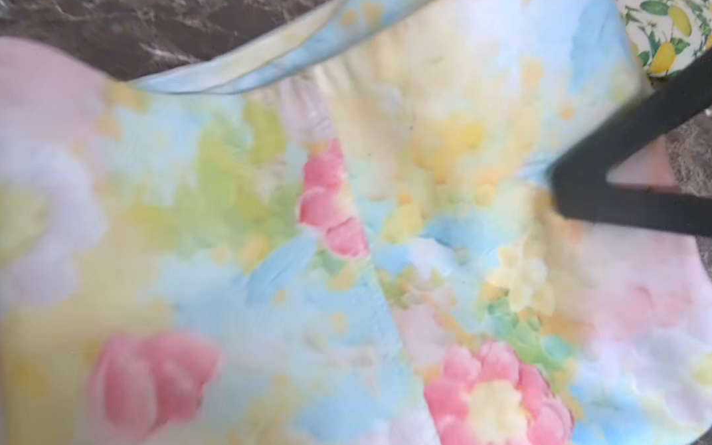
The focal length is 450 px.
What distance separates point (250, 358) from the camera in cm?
14.1

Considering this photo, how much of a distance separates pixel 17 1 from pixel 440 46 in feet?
0.523

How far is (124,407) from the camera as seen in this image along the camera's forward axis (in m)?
0.129

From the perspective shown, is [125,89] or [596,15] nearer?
[596,15]

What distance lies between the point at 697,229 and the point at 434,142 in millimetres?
81

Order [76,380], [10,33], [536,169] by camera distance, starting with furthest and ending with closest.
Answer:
[10,33] > [536,169] > [76,380]

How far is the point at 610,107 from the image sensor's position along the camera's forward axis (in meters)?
0.144

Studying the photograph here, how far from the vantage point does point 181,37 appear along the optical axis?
0.680 ft

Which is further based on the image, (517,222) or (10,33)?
(10,33)

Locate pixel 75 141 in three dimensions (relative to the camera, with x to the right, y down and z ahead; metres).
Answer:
(-0.087, -0.023, 0.151)

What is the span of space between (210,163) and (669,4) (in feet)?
1.139

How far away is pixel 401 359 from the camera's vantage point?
145 mm

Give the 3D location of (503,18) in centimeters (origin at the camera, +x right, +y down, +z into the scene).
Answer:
(4.8, -6.0, 15.0)

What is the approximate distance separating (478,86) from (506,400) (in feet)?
0.322

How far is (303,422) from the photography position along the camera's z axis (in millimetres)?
134

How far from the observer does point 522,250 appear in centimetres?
15.2

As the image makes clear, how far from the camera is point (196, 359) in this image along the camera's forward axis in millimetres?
137

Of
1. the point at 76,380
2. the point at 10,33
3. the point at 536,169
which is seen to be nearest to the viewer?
the point at 76,380

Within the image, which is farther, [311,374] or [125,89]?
[125,89]

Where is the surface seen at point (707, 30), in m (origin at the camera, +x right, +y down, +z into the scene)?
(0.260, -0.131, 0.332)

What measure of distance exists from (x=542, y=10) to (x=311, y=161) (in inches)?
3.46

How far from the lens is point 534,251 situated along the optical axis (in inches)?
5.97

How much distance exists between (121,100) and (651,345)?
0.196 m
